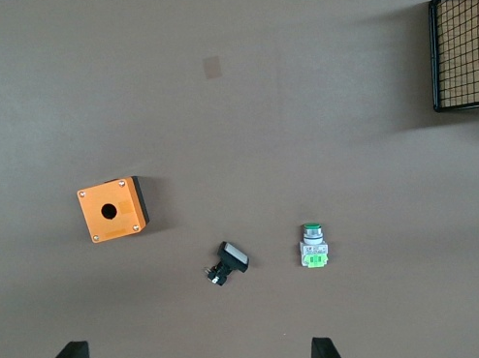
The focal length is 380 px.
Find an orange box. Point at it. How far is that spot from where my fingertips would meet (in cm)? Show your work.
Where the fingertips would meet: pixel (203, 348), depth ≈ 16.4 cm
Orange box: pixel (112, 204), depth ≈ 51.3 cm
Ahead = object depth - fingertip depth = 51.3 - 16.4 = 34.9 cm
Right of the fingertips ≈ -14.5 cm
Down from the fingertips ≈ -6.5 cm
Distance = sqrt(ahead^2 + right^2 + down^2) = sqrt(34.9^2 + (-14.5)^2 + (-6.5)^2) = 38.3 cm
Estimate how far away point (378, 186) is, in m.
0.573
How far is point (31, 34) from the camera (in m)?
0.535
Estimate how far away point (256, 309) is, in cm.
60.4
